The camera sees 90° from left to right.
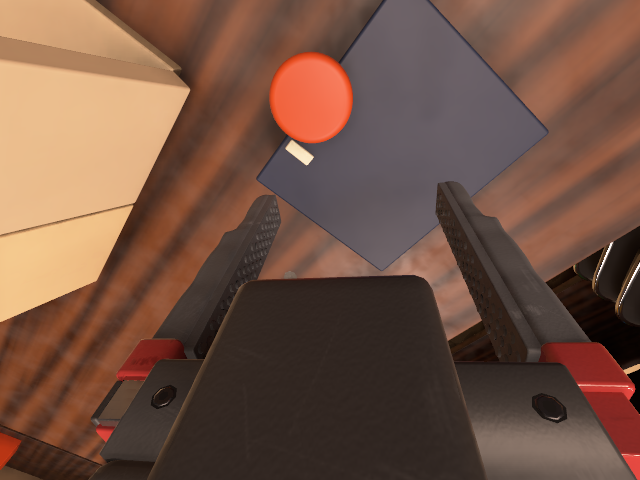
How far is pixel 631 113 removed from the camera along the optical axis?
229 mm

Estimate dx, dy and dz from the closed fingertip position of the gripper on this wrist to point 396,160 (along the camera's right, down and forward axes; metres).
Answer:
(0.031, -0.032, 0.037)

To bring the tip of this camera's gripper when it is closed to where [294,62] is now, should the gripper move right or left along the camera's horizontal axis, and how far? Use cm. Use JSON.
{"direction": "left", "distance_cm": 3.0}

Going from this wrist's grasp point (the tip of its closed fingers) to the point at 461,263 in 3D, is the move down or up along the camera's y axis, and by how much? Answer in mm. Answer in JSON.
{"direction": "down", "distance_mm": 28}

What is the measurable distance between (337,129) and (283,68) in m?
0.040

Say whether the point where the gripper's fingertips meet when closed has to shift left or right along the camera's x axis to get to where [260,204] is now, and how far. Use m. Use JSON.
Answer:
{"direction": "left", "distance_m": 0.047}

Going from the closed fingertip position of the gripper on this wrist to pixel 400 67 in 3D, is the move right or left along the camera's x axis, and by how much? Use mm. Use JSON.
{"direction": "right", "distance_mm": 26}

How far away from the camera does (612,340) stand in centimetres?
126.4

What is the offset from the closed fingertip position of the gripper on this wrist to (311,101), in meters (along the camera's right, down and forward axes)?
(-0.022, -0.052, -0.002)

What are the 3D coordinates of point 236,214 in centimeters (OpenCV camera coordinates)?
(-8.0, -2.4, 30.8)

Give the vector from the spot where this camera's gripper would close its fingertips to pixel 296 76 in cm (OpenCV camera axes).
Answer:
(-3.0, -6.2, -0.8)

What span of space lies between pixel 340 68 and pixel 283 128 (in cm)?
4.1

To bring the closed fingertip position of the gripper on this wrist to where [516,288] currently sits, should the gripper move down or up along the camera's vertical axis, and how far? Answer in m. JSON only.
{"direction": "down", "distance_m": 0.032}

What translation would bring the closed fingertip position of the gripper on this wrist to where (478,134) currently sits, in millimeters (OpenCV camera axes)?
(76, -44, 24)

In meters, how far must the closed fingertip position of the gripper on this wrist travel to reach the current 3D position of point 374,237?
0.075

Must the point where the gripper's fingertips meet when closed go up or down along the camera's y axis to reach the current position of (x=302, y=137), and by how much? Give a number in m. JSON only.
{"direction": "up", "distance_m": 0.037}

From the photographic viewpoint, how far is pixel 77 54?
169mm

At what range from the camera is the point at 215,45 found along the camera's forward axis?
9.17 inches

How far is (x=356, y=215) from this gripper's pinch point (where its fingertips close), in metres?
0.062

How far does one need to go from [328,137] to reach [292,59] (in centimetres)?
4.1
